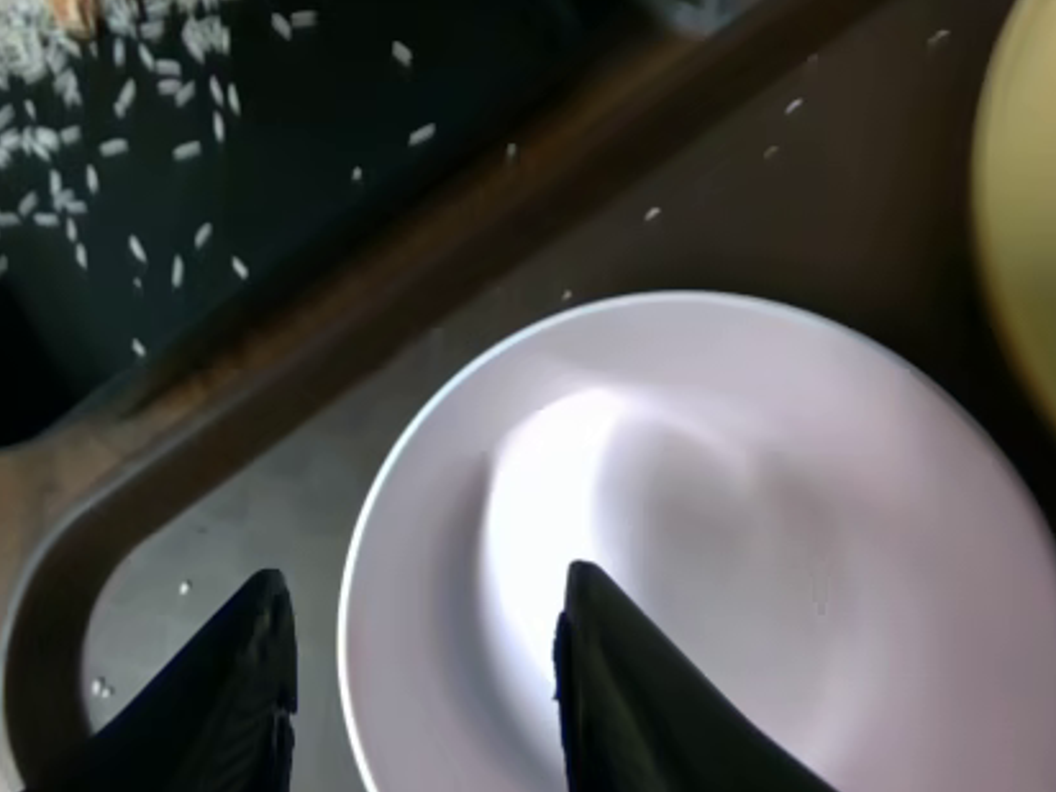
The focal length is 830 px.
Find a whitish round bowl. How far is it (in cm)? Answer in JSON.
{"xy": [688, 439], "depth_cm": 17.8}
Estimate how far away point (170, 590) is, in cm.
19.7
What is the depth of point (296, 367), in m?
0.192
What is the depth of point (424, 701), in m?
0.163
